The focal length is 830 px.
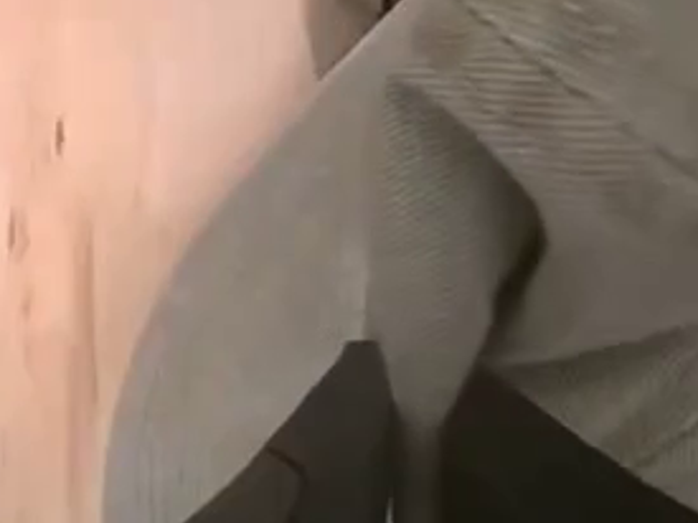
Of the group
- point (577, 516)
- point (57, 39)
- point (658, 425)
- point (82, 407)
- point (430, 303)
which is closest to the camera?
point (577, 516)

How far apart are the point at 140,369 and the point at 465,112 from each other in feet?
0.303

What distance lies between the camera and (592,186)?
0.385 feet

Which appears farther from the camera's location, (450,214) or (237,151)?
(237,151)

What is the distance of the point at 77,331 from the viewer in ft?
0.623

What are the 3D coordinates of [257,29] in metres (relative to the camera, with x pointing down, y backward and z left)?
(-0.043, -0.149, 0.017)

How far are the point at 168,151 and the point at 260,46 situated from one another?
0.098ft

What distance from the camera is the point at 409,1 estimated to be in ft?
0.386

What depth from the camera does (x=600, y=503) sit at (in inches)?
2.58

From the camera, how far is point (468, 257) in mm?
108

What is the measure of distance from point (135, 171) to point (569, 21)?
9.3 centimetres

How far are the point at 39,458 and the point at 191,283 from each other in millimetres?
88

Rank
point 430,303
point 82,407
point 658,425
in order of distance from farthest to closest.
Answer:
point 82,407
point 658,425
point 430,303

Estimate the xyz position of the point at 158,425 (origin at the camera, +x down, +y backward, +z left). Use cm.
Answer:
(3.2, -16.1, 3.7)

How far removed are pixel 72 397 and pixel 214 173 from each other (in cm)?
7.3

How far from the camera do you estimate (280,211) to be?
13.5cm

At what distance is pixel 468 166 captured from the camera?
112 mm

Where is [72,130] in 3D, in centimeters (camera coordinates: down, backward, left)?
(-2.7, -16.8, 5.7)

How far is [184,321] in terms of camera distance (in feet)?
0.513

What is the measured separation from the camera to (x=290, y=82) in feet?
0.499

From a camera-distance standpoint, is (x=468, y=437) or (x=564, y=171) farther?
(x=564, y=171)

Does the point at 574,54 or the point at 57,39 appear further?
the point at 57,39

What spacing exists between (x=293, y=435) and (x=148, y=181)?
0.340 ft
